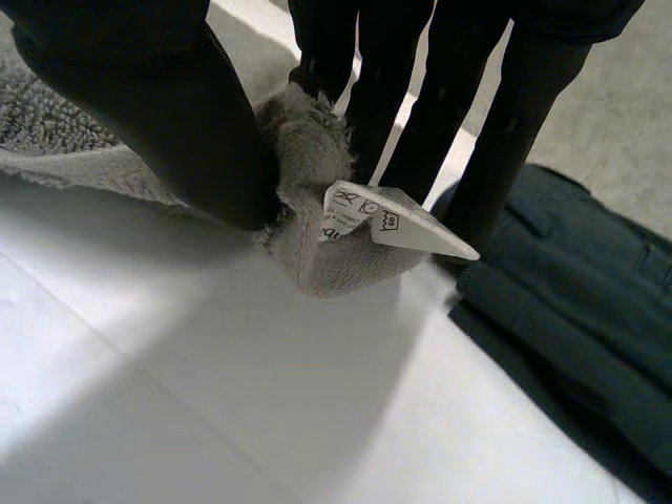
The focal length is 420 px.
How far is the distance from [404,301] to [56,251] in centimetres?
14.7

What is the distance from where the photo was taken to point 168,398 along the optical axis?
125 millimetres

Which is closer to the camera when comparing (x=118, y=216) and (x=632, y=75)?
(x=118, y=216)

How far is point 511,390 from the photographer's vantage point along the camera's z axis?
193mm

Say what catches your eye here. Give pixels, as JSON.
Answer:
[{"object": "white care label", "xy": [394, 226]}]

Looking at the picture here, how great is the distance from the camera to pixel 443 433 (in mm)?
161

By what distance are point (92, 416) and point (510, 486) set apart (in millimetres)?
150

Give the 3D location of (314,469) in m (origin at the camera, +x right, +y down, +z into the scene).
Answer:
(-0.006, 0.071, 0.131)

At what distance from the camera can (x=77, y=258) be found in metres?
0.141

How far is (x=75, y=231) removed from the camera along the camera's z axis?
14.7 cm

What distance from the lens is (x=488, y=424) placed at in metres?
0.174

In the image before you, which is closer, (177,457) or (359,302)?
(177,457)

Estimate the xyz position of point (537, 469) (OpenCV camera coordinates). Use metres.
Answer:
(0.085, 0.091, 0.169)

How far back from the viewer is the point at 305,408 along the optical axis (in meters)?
0.142

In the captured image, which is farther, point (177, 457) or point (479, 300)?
point (479, 300)

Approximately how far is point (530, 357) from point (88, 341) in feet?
0.605

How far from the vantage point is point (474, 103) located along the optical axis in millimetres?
556

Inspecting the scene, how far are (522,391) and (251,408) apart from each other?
0.132 metres
